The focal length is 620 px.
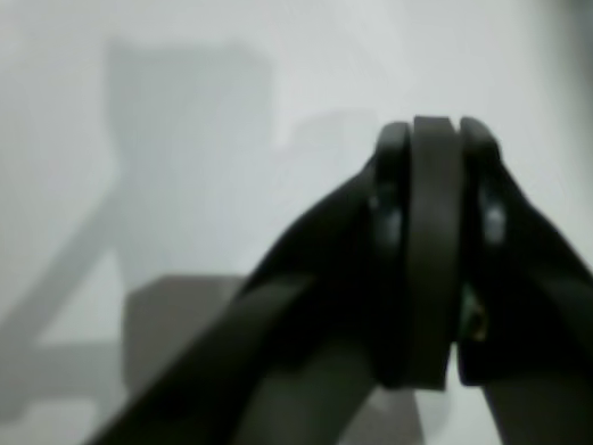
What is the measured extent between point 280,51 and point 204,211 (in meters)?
0.043

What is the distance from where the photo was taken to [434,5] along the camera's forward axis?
0.525 ft

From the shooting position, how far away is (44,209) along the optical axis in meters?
0.154

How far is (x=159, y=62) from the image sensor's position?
156 millimetres

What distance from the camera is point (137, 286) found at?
0.152m

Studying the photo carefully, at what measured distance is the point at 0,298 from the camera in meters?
0.152

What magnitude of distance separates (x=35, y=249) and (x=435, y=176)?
0.335 ft

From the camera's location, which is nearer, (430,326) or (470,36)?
(430,326)

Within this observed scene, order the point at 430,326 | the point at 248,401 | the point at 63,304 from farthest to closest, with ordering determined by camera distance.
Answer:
the point at 63,304, the point at 430,326, the point at 248,401

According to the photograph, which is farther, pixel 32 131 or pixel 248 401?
pixel 32 131

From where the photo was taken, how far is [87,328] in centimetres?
15.1

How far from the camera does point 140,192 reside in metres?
0.153

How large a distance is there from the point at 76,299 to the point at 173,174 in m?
0.035

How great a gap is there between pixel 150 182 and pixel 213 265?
0.95 inches

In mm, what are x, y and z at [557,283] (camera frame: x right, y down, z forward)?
(31, 7, 69)

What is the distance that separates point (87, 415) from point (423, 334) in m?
0.091

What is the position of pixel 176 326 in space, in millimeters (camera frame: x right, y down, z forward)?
(-26, 24, 151)

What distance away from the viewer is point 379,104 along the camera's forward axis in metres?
0.155

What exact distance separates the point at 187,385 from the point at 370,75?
11.0 centimetres

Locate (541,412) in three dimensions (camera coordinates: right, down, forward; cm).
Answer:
(2.9, 2.3, 7.0)

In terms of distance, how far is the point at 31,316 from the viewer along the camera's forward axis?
15.2 centimetres

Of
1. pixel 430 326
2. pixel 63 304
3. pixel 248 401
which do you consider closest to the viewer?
pixel 248 401

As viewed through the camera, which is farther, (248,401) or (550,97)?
(550,97)
